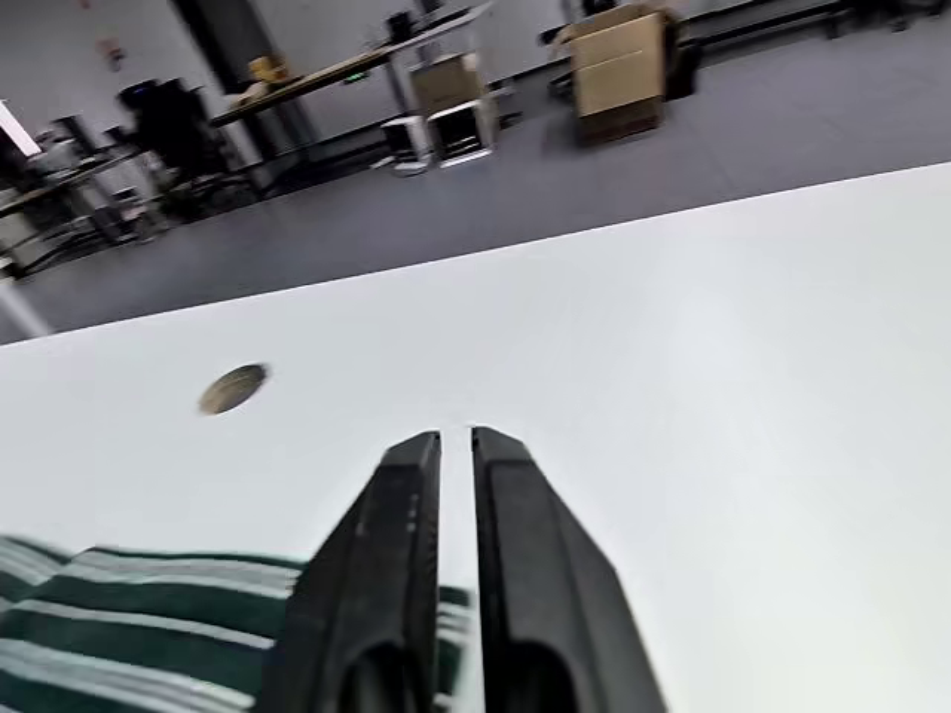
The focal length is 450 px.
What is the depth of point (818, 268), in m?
0.242
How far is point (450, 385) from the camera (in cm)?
26.1
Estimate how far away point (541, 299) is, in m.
0.297
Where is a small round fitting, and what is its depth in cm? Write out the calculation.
Pixel: (235, 386)
Endpoints: (198, 406), (267, 372)
Span in pixels = √((267 − 198)² + (406 − 372)²) = 77 px
Real span ≈ 5.3 cm
Distance = focal length × real span / span in pixels = 450 × 5.3 / 77 = 31.0 cm
